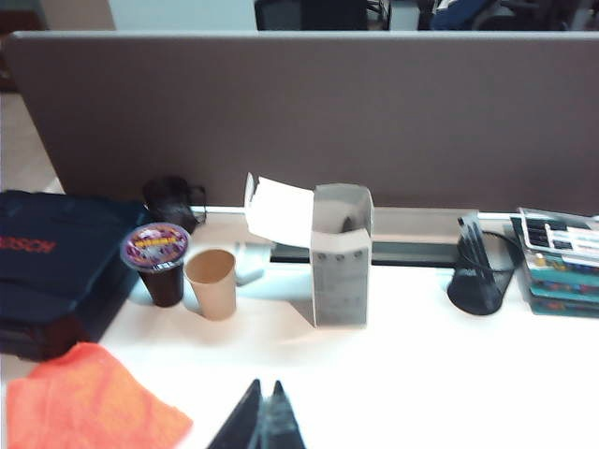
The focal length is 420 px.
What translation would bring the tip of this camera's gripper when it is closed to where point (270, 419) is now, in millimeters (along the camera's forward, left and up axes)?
(-11, -2, 0)

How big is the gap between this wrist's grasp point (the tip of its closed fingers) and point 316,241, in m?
0.43

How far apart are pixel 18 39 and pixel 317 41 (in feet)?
1.52

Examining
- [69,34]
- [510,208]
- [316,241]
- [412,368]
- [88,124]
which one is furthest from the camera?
[510,208]

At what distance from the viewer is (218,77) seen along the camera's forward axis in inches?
26.52

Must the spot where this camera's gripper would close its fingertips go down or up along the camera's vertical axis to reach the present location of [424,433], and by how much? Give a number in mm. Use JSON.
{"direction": "down", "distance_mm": 212}

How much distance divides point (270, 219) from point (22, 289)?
1.180 ft

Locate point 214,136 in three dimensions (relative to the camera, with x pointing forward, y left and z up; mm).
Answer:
(742, 162, 156)

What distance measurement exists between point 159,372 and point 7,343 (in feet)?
0.71

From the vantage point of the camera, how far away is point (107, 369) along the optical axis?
57.8 centimetres

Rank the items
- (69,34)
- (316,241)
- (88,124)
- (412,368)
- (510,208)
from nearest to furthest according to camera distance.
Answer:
(316,241) → (412,368) → (69,34) → (88,124) → (510,208)

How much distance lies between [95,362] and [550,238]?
0.70 meters

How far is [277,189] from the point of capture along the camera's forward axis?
0.61 metres

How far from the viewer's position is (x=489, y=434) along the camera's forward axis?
20.08 inches

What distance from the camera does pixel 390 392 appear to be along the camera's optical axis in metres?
0.56

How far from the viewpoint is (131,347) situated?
2.030 feet

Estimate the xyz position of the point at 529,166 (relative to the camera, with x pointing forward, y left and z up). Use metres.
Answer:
(0.736, -0.382, 0.101)

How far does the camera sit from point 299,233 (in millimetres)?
548

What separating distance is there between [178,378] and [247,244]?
0.924ft

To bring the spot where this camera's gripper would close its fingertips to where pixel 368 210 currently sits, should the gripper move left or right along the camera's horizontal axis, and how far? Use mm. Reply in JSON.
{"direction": "right", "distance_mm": 94}

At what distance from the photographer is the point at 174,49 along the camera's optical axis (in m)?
0.65

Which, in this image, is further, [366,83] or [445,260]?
[445,260]

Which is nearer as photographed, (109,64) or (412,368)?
(412,368)

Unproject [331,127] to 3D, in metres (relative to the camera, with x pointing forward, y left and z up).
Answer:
(0.715, -0.041, 0.165)

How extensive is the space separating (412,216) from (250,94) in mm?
373

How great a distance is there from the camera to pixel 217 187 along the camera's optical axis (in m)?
0.81
